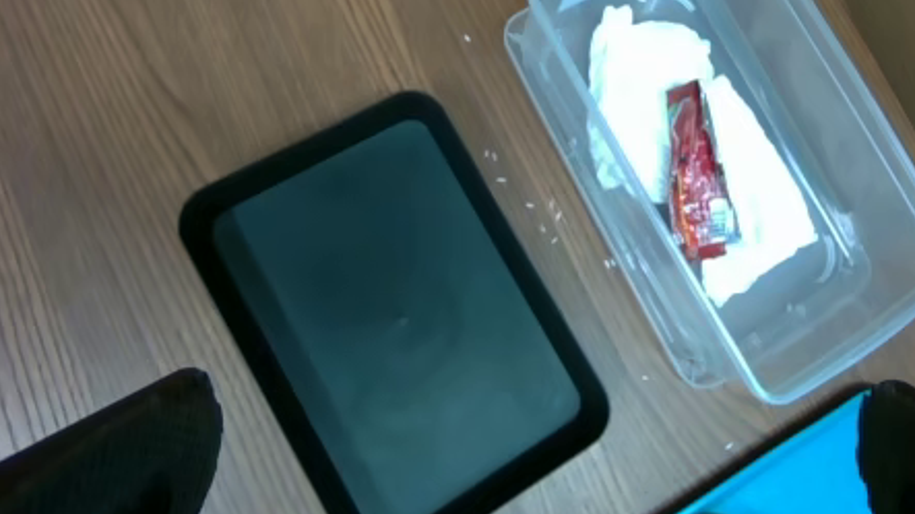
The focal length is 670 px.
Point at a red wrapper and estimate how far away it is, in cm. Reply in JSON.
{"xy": [703, 221], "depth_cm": 49.8}
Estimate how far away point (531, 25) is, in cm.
50.0
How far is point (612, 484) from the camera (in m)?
0.48
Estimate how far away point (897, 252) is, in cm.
50.1
